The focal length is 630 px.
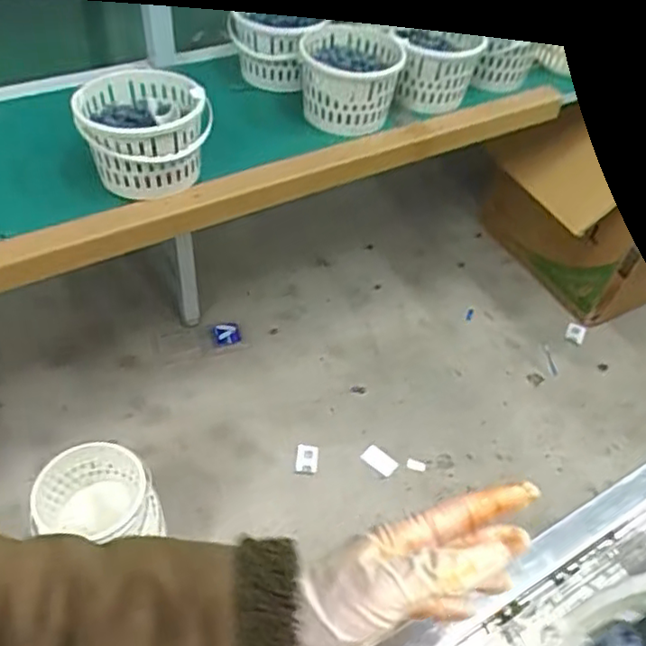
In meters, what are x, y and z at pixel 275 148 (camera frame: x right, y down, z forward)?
(-0.079, -0.291, 1.048)

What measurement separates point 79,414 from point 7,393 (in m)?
0.165

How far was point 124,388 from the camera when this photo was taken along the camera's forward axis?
156.6cm

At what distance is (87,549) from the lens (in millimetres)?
301

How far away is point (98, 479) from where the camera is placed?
1110mm

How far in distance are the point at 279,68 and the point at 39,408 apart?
0.929m

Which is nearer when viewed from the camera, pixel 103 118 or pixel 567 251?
pixel 103 118

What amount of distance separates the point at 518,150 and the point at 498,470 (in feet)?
2.488

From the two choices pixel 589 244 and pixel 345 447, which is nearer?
pixel 345 447

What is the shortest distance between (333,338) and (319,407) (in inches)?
9.85

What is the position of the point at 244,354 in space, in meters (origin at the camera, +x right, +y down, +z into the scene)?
(-0.204, 0.080, 1.622)

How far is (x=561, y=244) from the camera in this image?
5.505 ft

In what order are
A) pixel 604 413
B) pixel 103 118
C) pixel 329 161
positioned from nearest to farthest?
pixel 103 118 < pixel 329 161 < pixel 604 413

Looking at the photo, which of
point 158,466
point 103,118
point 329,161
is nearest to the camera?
point 103,118

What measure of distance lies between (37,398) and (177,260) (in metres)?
0.453

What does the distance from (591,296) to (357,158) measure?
3.228 feet

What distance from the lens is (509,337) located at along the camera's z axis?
1768 mm

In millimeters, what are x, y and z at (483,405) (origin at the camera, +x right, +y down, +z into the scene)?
(400, 206, 1572)

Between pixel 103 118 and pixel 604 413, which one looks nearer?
pixel 103 118

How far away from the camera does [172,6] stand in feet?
3.692

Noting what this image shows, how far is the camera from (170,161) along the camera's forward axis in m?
0.888

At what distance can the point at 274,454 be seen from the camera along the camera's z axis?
1.448 meters

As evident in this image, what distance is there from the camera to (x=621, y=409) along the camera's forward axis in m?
1.609
